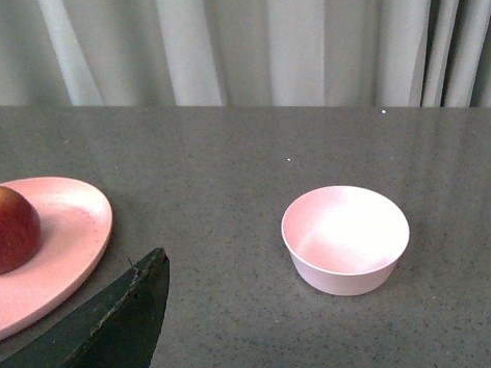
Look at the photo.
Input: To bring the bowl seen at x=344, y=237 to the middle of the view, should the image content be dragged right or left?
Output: left
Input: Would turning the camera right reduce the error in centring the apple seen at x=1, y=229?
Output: no
